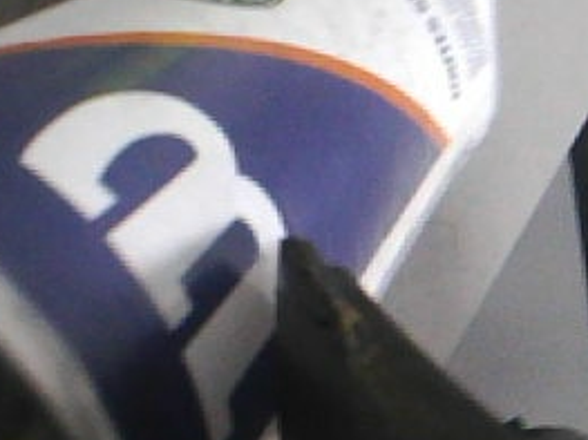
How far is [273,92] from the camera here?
5.19 inches

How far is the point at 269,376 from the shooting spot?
0.11 metres

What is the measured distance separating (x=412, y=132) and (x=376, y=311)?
6.1 cm

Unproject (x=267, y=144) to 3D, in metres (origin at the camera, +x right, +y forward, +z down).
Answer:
(-0.003, 0.125, -0.009)

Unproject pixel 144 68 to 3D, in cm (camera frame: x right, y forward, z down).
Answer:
(-1.7, 12.1, -1.7)

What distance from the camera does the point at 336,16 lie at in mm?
157

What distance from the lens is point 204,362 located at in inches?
3.98

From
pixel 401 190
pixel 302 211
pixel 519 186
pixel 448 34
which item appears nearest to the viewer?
pixel 302 211

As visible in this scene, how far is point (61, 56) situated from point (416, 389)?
0.05 metres

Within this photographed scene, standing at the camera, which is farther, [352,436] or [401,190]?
[401,190]

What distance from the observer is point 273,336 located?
11.2cm

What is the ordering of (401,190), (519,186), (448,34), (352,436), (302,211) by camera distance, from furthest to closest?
(519,186) > (448,34) > (401,190) > (302,211) > (352,436)

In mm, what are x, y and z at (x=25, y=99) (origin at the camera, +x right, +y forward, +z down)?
(-27, 106, -12)

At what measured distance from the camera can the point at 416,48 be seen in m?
0.17

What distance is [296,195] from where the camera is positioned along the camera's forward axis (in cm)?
12.5

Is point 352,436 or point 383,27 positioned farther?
point 383,27

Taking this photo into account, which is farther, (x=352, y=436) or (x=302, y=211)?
(x=302, y=211)

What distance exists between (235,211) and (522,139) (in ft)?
1.42

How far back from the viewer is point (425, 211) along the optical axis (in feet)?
0.57

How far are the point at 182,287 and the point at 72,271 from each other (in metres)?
0.01

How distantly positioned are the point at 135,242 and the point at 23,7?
0.360ft

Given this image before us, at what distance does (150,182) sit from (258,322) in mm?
17

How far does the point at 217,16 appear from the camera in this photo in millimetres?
140
